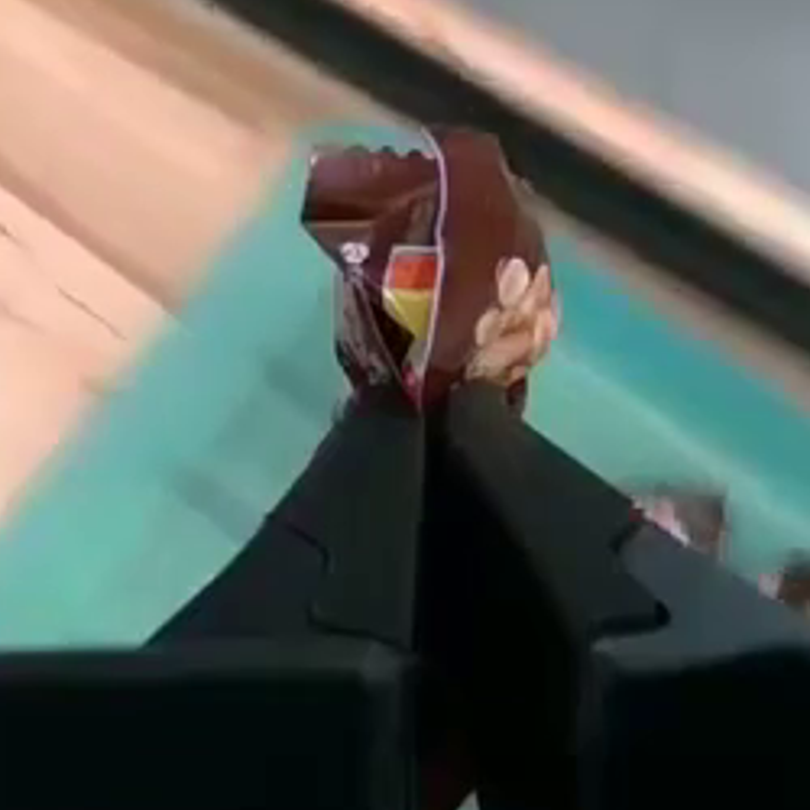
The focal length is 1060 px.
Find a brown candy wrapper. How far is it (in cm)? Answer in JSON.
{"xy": [422, 221], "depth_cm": 10.8}
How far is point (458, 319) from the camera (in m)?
0.10
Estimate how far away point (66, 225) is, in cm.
34.3
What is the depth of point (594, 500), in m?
0.08
